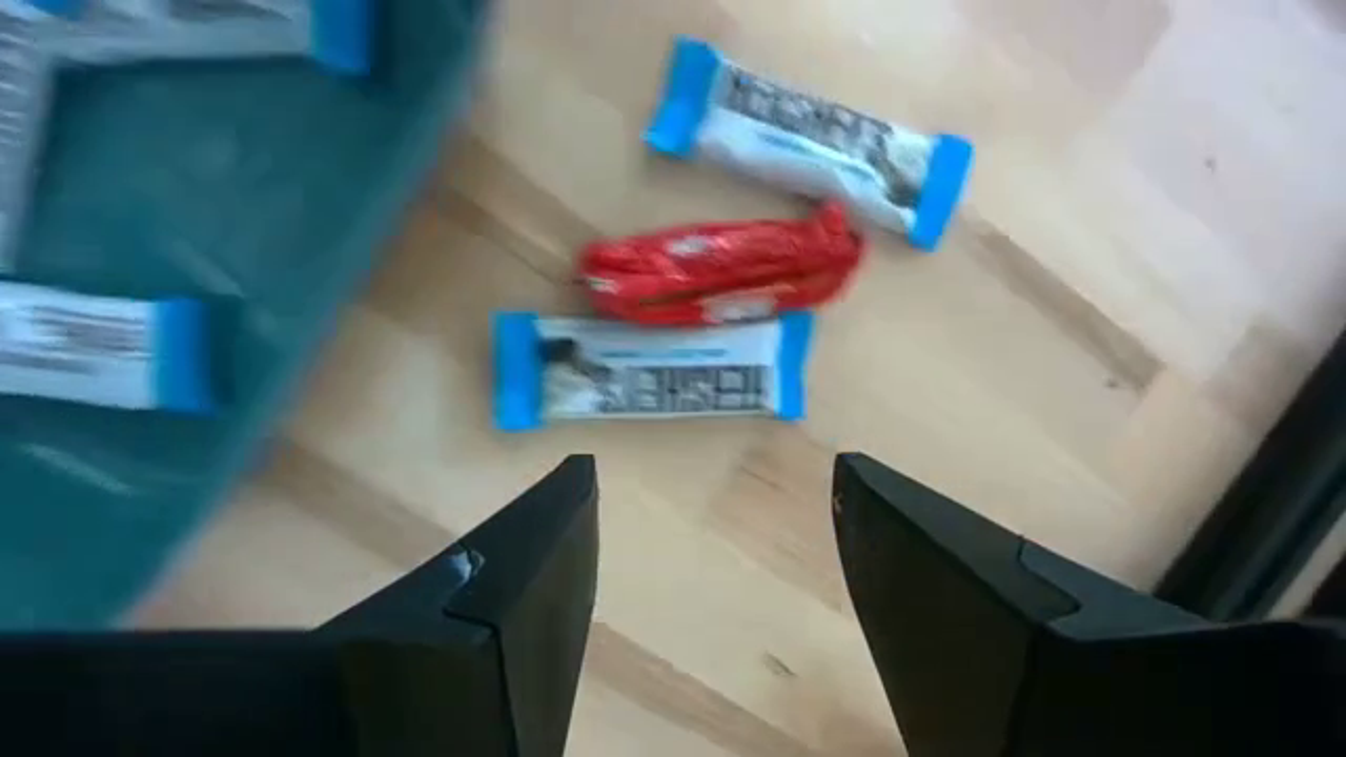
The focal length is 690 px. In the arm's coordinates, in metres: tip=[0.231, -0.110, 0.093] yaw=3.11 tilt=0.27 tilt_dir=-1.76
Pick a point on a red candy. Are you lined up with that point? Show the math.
Red candy: pixel (699, 274)
Going straight down, the gripper lands at: (692, 404)
Error right in the picture ≈ 0.001 m
Error up in the picture ≈ 0.038 m
Picture right, in the arm's axes = (cos(yaw), sin(yaw)) = (cos(3.11), sin(3.11)) = (-1.000, 0.032)
Picture up, in the arm's axes = (-sin(yaw), cos(yaw)) = (-0.032, -1.000)
Move = error right × picture right + error up × picture up = 0.001 × (-1.000, 0.032) + 0.038 × (-0.032, -1.000) = (-0.002, -0.038) m
New position = tip + move = (0.231, -0.110) + (-0.002, -0.038) = (0.229, -0.148) m
Length of the move = √((-0.002)² + (-0.038)²) = 0.038 m
Lined up (within 0.02 m)? 0.038 ≥ 0.02, so no
